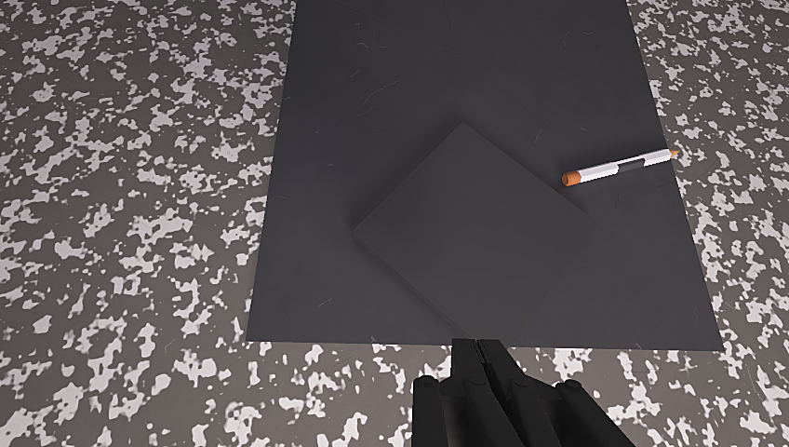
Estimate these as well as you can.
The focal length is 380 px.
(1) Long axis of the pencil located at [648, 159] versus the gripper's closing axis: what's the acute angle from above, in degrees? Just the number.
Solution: 18
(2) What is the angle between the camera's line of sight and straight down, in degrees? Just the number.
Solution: 22
